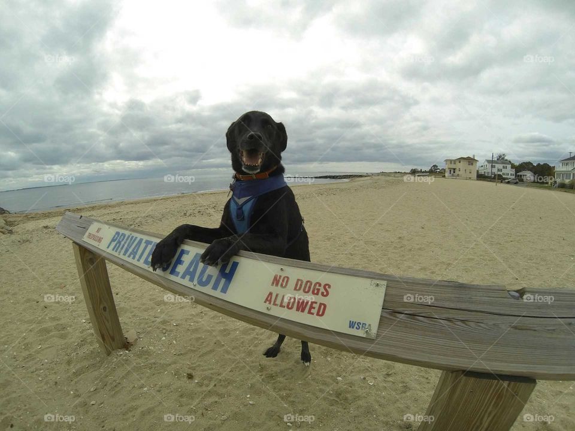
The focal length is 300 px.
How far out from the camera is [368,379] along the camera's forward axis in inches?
130

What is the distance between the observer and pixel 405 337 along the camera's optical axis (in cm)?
125

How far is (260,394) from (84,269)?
2.42 m

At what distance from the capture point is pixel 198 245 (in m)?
2.24

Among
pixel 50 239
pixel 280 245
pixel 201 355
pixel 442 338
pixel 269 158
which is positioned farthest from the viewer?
pixel 50 239

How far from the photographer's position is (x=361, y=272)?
1.43 meters

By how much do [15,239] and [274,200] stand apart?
1322cm

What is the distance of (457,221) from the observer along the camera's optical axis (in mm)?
12031

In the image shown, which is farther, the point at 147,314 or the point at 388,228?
the point at 388,228

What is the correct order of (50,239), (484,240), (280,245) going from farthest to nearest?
1. (50,239)
2. (484,240)
3. (280,245)

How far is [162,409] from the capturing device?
289 cm

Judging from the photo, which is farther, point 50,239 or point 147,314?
point 50,239

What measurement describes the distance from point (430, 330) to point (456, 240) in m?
9.07

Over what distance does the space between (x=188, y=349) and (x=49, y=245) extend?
29.5 ft

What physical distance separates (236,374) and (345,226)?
813 centimetres

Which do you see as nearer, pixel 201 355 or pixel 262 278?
pixel 262 278

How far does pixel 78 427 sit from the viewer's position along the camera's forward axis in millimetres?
2727

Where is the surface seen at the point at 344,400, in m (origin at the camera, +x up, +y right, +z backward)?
(-1.85, 0.57, -3.03)

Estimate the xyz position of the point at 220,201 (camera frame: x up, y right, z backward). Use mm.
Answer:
(1010, -4836, -21781)

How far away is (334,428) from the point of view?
2.71 m

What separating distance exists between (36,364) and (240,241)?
3387mm

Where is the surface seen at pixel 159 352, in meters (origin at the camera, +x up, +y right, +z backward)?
(-1.73, -1.62, -3.83)

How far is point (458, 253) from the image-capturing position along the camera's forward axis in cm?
779
